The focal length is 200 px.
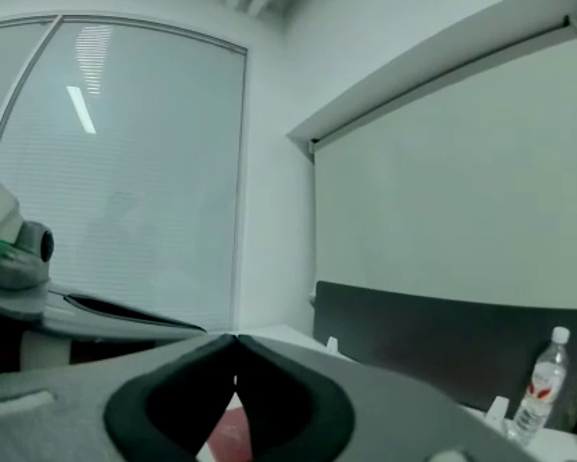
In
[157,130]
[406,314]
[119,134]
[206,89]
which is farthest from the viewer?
[206,89]

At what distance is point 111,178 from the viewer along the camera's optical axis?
60.9 centimetres

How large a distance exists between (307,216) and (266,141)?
46.9 centimetres

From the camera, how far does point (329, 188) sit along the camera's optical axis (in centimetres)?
107.4

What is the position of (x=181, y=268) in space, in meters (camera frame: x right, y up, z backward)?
(-0.438, -0.159, -0.764)

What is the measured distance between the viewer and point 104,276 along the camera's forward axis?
22.43 inches

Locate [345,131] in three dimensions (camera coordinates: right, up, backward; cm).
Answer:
(30.2, 49.6, -100.1)

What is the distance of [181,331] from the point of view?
9.4 centimetres

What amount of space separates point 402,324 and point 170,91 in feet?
4.319

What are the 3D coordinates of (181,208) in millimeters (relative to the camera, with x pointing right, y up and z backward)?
(-449, 98, -784)

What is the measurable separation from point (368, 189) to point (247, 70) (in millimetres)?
989

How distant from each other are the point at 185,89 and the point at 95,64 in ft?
1.658

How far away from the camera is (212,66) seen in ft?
3.068

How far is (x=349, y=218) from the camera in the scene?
0.958 meters

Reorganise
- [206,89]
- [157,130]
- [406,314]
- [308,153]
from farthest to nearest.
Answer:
[308,153]
[206,89]
[157,130]
[406,314]

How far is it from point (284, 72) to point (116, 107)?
42.88 inches

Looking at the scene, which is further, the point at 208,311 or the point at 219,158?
the point at 219,158

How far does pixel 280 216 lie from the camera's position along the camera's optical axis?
105.2 cm

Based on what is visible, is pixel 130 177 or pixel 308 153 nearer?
pixel 130 177

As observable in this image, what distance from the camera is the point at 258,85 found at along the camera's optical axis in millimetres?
1074

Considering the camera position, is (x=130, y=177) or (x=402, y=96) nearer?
(x=130, y=177)

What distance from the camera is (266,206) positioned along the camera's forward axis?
39.81 inches

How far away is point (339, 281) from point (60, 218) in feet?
4.038
